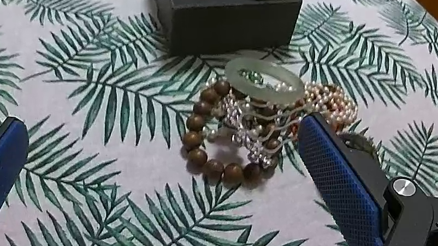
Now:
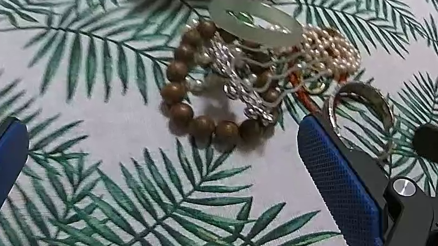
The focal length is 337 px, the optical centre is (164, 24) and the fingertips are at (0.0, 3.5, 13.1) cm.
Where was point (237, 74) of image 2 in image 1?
[244, 126]
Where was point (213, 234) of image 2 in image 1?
out of view
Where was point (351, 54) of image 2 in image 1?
[348, 107]
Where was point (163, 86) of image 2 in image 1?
[183, 134]
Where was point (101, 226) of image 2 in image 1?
[128, 242]
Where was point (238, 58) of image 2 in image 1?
[247, 112]
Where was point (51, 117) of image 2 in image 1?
[90, 156]
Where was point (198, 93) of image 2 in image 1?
[212, 140]
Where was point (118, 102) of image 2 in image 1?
[146, 146]
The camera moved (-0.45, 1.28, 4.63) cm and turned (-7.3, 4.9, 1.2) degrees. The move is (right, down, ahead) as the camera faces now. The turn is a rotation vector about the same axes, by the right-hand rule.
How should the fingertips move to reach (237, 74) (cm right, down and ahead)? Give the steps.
Same point in image 1: (244, 126)
Lens distortion: too large to triangulate
Estimated depth ≈ 18.2 cm
Right of the camera = (x − centre x) × depth ÷ focal length = (237 − 164) × 18.2 ÷ 337 = 3.9 cm
Down from the camera = (y − centre y) × depth ÷ focal length = (74 − 24) × 18.2 ÷ 337 = 2.7 cm
Offset = (right, down, depth) − fingertips = (3.9, 2.7, 18.2) − (0.0, 3.5, 13.1) = (3.9, -0.8, 5.1) cm
Would closing now pinch that exact spot? no
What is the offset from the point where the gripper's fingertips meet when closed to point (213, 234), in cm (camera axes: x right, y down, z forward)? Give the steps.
Same point in image 1: out of view, so can't triangulate
Estimated depth ≈ 14.2 cm
Right of the camera ≈ 2.5 cm
Down from the camera ≈ 10.5 cm
Offset = (right, down, depth) − fingertips = (2.5, 10.5, 14.2) − (0.0, 3.5, 13.1) = (2.5, 7.0, 1.1) cm
Would closing now pinch that exact spot? no
